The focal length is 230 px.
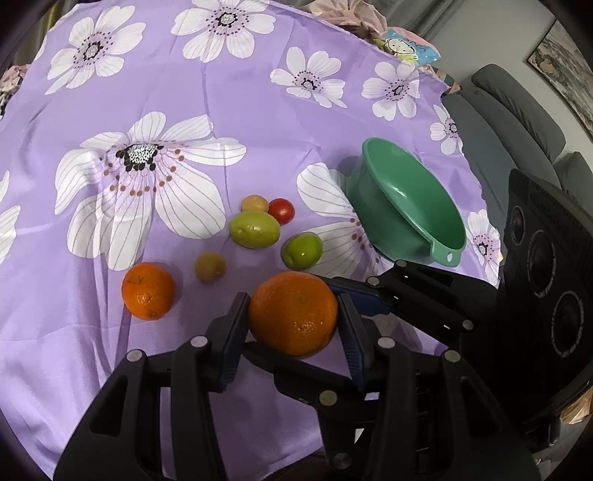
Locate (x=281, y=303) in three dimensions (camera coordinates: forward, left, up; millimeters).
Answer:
(98, 7, -28)

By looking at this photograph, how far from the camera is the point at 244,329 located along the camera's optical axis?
97 millimetres

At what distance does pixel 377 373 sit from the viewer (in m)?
0.07

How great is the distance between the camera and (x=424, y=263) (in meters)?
0.24

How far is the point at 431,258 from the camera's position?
0.21 meters

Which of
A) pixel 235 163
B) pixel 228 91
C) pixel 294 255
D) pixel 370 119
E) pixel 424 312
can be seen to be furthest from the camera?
pixel 370 119

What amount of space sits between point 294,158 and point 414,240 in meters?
0.17

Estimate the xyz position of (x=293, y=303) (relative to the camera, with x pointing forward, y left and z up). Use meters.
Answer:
(0.097, 0.002, -0.027)

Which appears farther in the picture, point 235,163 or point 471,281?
point 235,163

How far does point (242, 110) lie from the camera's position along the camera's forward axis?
33.2cm

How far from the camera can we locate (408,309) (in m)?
0.11

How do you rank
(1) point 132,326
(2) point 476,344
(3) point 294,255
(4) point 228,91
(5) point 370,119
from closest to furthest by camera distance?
(2) point 476,344
(1) point 132,326
(3) point 294,255
(4) point 228,91
(5) point 370,119

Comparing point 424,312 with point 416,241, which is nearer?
point 424,312

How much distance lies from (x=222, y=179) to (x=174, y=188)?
0.05 meters

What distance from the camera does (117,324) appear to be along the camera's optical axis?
121 millimetres

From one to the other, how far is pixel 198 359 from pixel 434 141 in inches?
35.07

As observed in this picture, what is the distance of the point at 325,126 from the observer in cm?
40.5

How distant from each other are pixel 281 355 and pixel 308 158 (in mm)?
248

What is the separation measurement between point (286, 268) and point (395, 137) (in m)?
0.63

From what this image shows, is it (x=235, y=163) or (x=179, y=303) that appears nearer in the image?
(x=179, y=303)

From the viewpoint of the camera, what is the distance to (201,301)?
171 mm

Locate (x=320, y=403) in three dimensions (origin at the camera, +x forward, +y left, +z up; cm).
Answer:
(6.9, -0.9, -6.1)

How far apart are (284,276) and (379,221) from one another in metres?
0.17
